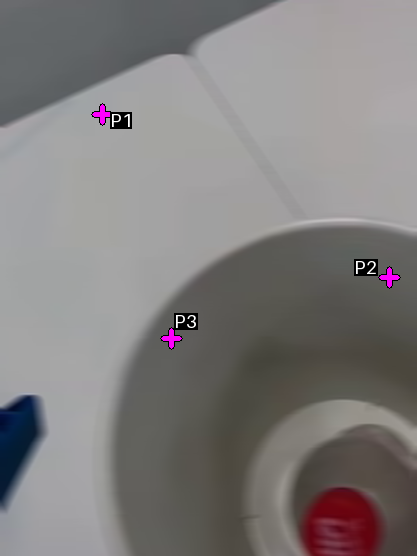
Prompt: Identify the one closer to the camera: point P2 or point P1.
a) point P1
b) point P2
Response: b

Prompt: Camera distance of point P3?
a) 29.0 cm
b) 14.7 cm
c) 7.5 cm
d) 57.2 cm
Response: a

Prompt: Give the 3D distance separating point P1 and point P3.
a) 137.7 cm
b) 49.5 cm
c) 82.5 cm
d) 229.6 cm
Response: b

